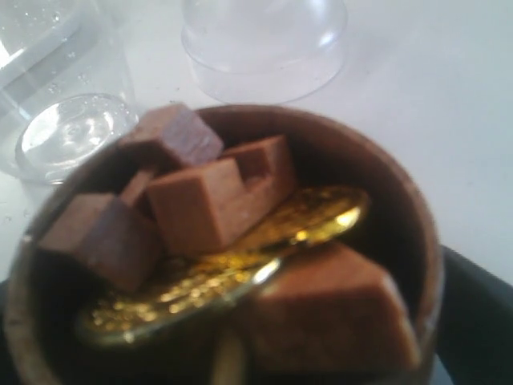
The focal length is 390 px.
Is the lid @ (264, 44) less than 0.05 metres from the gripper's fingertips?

No

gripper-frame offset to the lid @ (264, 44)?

Right by 0.004 metres, up by 0.066 metres, forward by 0.098 metres

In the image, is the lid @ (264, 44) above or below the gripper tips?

Above

